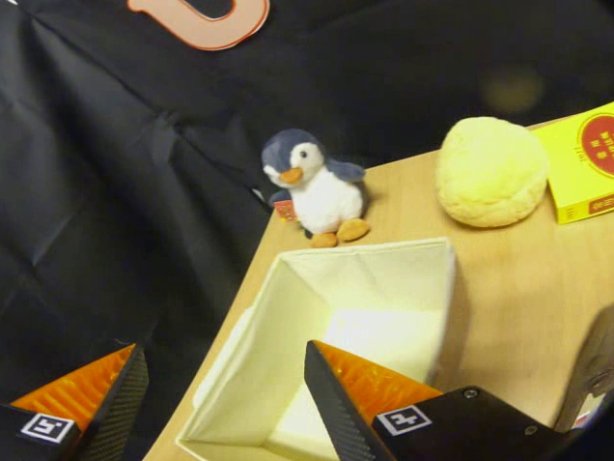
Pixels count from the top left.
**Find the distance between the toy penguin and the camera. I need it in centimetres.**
Approximately 49.8 centimetres.

